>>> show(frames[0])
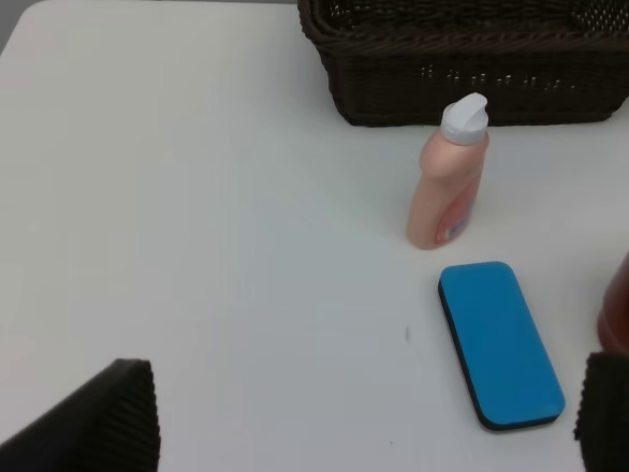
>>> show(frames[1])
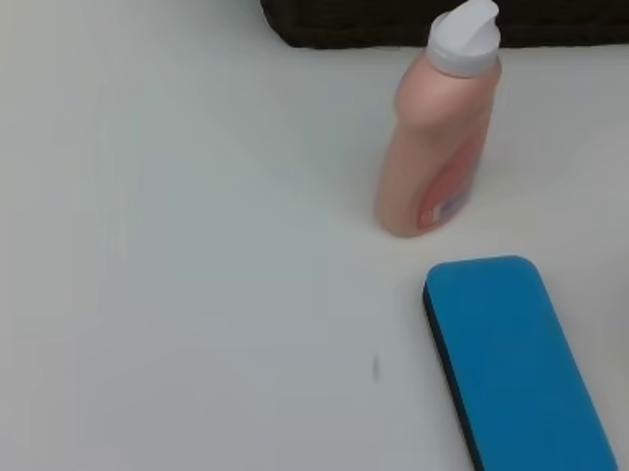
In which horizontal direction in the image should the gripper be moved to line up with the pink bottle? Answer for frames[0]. right
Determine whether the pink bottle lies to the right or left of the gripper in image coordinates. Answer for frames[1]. right
